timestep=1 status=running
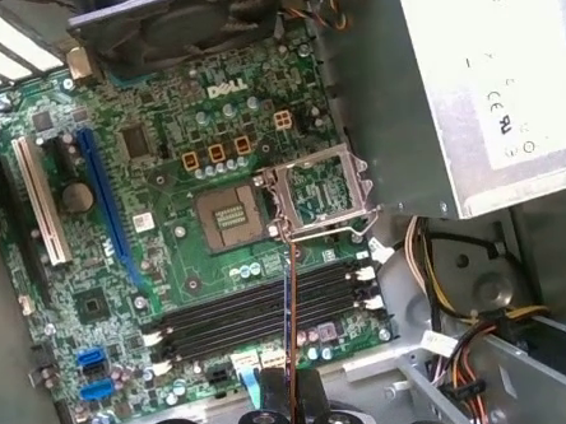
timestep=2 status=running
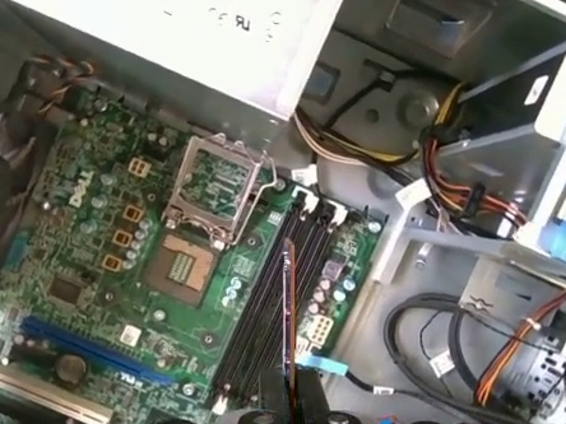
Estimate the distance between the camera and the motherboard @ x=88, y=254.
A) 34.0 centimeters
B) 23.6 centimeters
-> A
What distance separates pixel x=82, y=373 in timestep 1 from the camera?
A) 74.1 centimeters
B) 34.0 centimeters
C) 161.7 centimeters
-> B
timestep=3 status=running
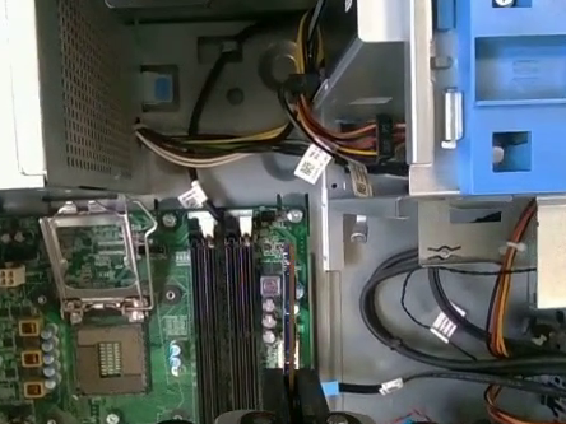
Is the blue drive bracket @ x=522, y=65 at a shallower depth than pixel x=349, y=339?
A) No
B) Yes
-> B
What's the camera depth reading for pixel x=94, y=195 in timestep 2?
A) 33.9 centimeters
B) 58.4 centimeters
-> A
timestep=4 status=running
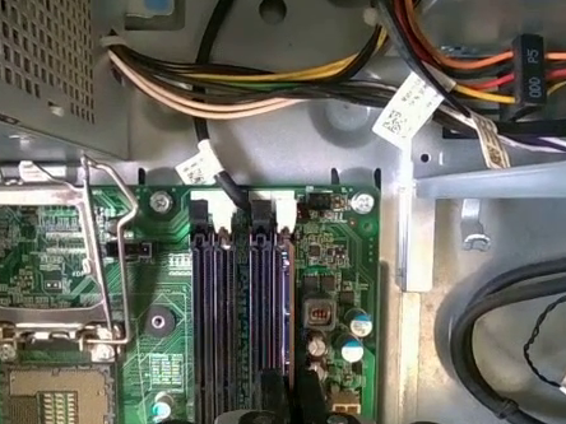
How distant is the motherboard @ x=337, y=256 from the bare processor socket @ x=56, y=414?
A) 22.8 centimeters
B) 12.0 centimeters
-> B
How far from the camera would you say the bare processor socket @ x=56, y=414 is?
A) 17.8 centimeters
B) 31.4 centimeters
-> A
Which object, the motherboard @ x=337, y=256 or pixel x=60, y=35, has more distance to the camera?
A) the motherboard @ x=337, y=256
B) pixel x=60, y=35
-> A
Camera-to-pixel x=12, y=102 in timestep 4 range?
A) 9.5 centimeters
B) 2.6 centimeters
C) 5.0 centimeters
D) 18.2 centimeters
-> A
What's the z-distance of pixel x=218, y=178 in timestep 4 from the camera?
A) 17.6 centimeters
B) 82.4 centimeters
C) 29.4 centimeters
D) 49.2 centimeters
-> A
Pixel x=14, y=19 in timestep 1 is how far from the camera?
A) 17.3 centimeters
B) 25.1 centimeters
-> B
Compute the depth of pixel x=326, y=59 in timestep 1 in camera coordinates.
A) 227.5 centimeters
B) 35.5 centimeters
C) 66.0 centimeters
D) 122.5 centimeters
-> B
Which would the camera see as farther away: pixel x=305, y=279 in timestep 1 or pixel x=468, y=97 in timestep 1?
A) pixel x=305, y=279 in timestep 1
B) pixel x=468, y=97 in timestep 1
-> A
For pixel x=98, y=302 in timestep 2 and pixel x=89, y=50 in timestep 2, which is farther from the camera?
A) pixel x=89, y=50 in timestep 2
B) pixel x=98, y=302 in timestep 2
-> B
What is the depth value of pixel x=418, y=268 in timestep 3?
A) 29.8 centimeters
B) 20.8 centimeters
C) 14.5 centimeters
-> A
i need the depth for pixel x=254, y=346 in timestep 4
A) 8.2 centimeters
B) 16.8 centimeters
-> B
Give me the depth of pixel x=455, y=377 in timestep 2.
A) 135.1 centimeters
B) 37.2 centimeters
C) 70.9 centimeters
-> B
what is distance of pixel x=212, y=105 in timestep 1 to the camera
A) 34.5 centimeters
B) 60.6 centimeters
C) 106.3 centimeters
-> A
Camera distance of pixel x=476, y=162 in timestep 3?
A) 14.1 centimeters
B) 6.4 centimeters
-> A
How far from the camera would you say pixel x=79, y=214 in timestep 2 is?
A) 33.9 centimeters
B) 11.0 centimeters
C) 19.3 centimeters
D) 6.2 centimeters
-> A
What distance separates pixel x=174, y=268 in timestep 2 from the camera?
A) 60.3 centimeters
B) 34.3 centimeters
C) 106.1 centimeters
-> B
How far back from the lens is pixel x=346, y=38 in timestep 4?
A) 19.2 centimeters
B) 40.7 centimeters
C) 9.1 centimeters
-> A
